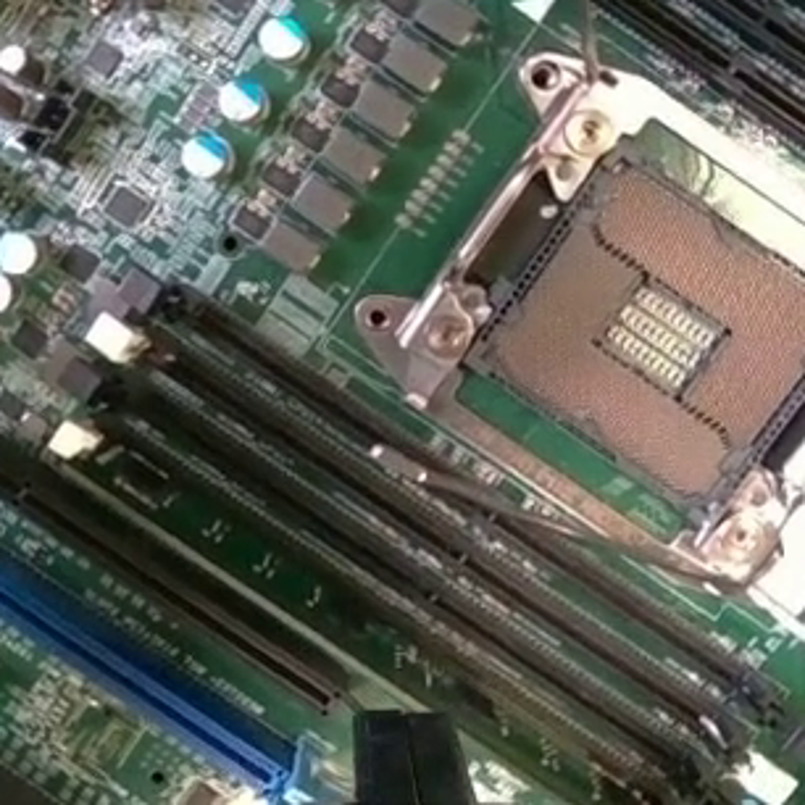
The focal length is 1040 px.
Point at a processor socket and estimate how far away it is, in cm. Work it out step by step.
Position in the image: (651, 324)
Edge pixels: (537, 252), (788, 421)
Size in the image = sqrt((788 - 537)**2 + (421 - 252)**2) = 303 px
Actual size ~ 5.9 cm
Depth = focal length * actual size / size in the image = 1040 * 5.9 / 303 = 20.3 cm
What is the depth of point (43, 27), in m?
0.20
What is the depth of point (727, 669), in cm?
20.3
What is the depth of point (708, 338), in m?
0.20
